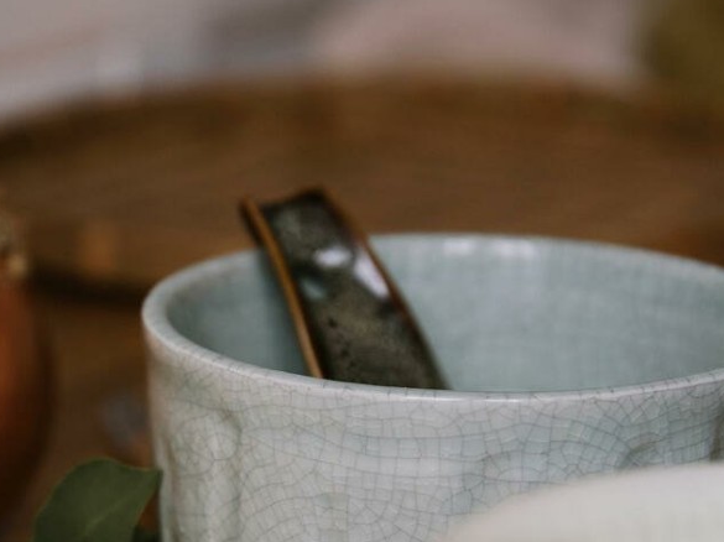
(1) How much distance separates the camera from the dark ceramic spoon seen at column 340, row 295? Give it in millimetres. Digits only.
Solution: 506
